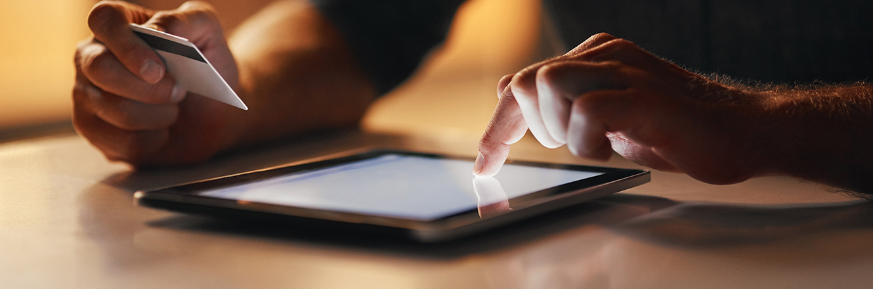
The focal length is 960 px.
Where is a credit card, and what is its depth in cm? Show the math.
Position in the image: (188, 66)
Edge pixels: (131, 23), (248, 109)
Size in pixels = √((248 - 131)² + (109 - 23)²) = 145 px
True size ≈ 8.3 cm
Depth = focal length × true size / size in pixels = 960 × 8.3 / 145 = 55.0 cm
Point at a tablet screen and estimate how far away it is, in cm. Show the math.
Position in the image: (397, 185)
Edge pixels: (201, 192), (596, 175)
Size in pixels = √((596 - 201)² + (192 - 175)²) = 395 px
True size ≈ 18.0 cm
Depth = focal length × true size / size in pixels = 960 × 18.0 / 395 = 43.7 cm
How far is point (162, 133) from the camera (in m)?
0.635
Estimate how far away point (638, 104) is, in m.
0.441
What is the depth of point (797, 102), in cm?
48.2
